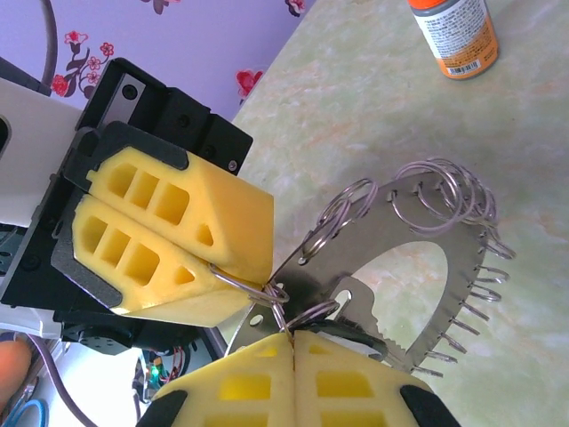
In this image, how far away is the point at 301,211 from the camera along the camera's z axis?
408 mm

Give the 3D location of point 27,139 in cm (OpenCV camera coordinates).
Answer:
(-9.4, -2.7, 12.4)

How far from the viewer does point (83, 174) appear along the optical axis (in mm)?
115

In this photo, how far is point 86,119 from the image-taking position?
0.134 meters

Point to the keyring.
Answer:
(381, 227)

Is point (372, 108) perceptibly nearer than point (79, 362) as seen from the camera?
Yes

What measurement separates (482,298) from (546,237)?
60mm

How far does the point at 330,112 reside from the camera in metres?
0.451

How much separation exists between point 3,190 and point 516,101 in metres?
0.356

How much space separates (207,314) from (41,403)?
2.340 feet

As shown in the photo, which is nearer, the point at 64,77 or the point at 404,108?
the point at 404,108

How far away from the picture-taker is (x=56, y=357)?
2.216ft

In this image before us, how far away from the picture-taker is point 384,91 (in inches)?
15.86

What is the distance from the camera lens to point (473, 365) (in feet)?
0.774

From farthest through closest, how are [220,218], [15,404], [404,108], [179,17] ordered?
[15,404] > [179,17] > [404,108] > [220,218]

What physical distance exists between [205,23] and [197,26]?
0.052 ft

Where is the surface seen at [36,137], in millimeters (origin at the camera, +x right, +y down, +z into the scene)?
(-92, -28, 126)

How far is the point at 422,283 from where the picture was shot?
0.925ft
